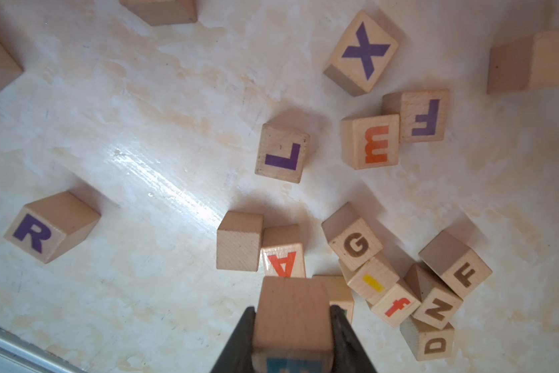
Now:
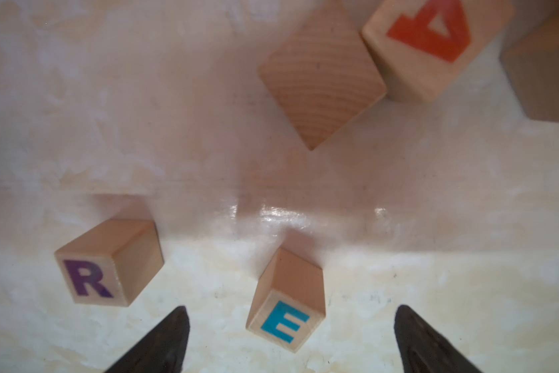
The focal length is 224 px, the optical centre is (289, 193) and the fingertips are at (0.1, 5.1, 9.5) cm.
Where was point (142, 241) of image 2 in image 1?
[87, 226]
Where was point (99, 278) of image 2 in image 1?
[43, 238]
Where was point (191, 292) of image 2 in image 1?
[86, 268]
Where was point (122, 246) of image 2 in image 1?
[76, 229]
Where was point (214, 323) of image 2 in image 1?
[84, 296]
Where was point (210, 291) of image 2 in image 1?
[101, 277]
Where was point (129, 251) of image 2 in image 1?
[76, 232]
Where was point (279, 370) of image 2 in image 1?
[105, 352]
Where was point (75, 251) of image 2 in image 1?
[41, 215]
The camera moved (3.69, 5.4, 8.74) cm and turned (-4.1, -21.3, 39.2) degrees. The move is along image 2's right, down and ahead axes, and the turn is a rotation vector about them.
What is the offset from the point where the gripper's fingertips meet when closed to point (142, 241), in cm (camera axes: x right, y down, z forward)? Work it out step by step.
In image 1: (87, 226)
Lens distortion: small
Corrected for the turn = (87, 226) rotated by (4.1, 21.3, -39.2) degrees = (246, 278)
Disparity in x = 246 - 142 = 104 px
Pixels from centre = 246 - 289 = -43 px
Depth = (focal length * move right - pixels from centre * move ahead) / disparity = (224 * 3.69 - (-43) * 8.74) / 104 = (826.56 - (-375.82)) / 104 = 1202.38 / 104 = 11.6 cm
Right of the camera: about -7.7 cm
Down from the camera: about 2.3 cm
Offset = (right, down, depth) - fingertips = (-7.7, 2.3, 11.6) - (0.1, 5.1, 9.5) = (-7.8, -2.8, 2.1) cm
Between the fingers? no
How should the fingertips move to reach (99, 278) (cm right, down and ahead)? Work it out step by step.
In image 1: (43, 238)
Lens distortion: small
Corrected for the turn = (43, 238) rotated by (4.1, 21.3, -39.2) degrees = (230, 301)
Disparity in x = 230 - 99 = 131 px
Pixels from centre = 230 - 289 = -59 px
Depth = (focal length * move right - pixels from centre * move ahead) / disparity = (224 * 3.69 - (-59) * 8.74) / 131 = (826.56 - (-515.66)) / 131 = 1342.22 / 131 = 10.2 cm
Right of the camera: about -8.7 cm
Down from the camera: about 3.6 cm
Offset = (right, down, depth) - fingertips = (-8.7, 3.6, 10.2) - (0.1, 5.1, 9.5) = (-8.8, -1.5, 0.7) cm
Between the fingers? no
